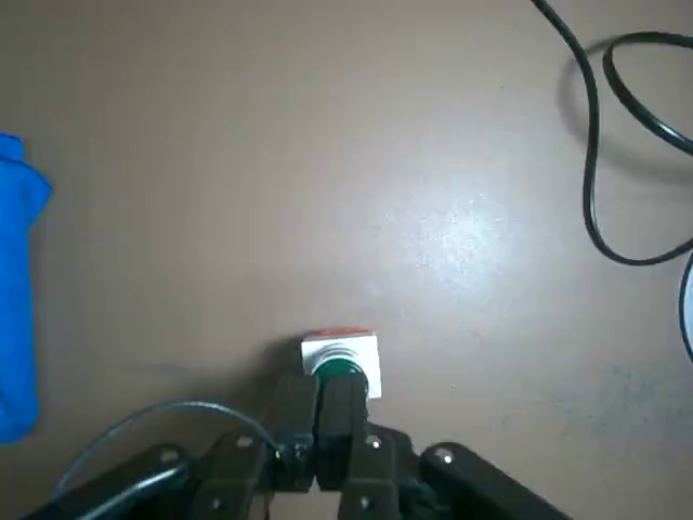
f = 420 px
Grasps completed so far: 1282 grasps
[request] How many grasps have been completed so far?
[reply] So far, 1282 grasps have been completed.
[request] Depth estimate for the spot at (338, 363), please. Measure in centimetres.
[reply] 18.2 centimetres
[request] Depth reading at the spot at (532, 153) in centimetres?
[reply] 24.5 centimetres
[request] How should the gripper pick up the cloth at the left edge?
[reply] Pinch a fold and lift gently.
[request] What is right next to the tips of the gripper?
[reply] A small boxy object with a round green part is right at the gripper's tips.
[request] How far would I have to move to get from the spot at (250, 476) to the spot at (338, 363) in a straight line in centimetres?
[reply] 9.9 centimetres
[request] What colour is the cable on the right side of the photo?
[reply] The cable is black.
